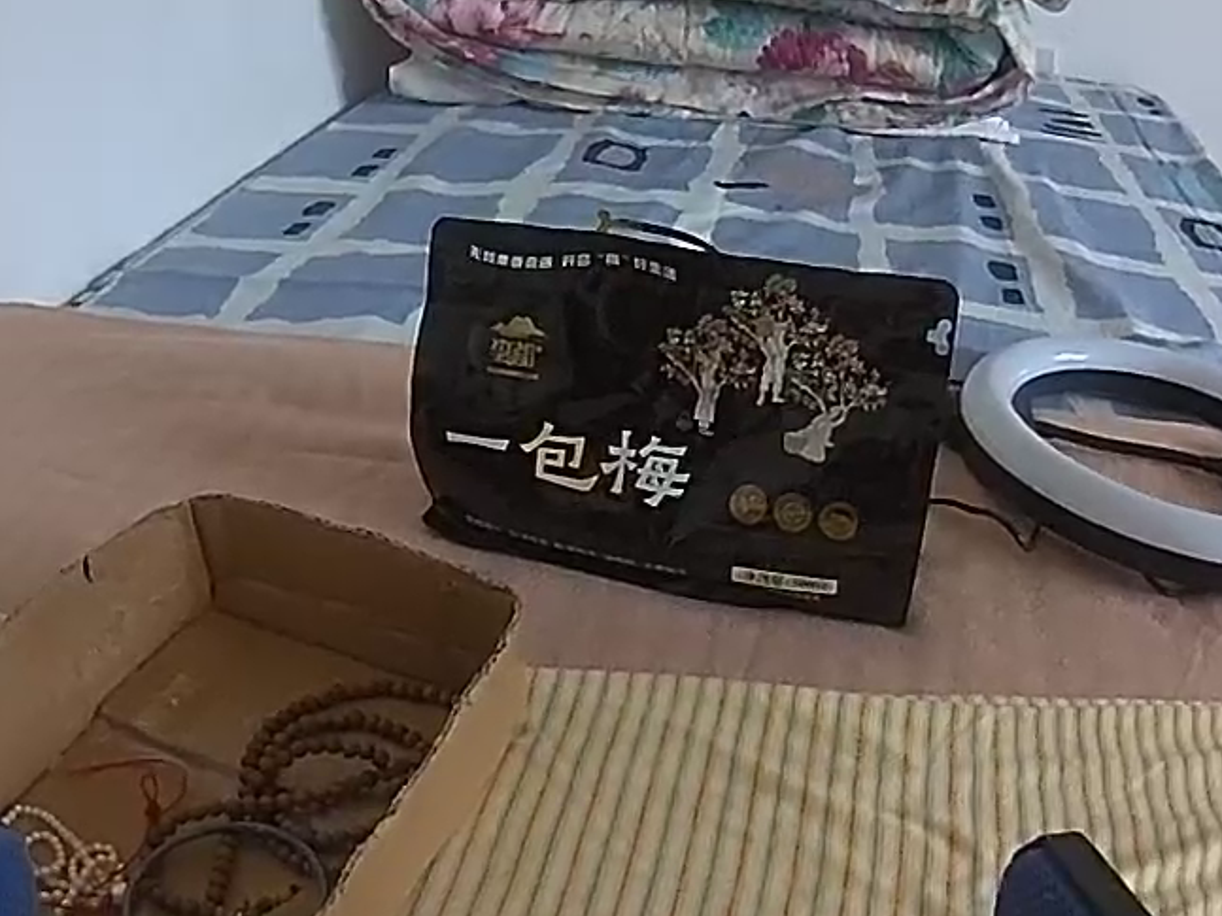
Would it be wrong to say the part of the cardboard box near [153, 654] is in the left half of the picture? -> No
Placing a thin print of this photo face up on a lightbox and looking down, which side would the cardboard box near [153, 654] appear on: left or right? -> Left
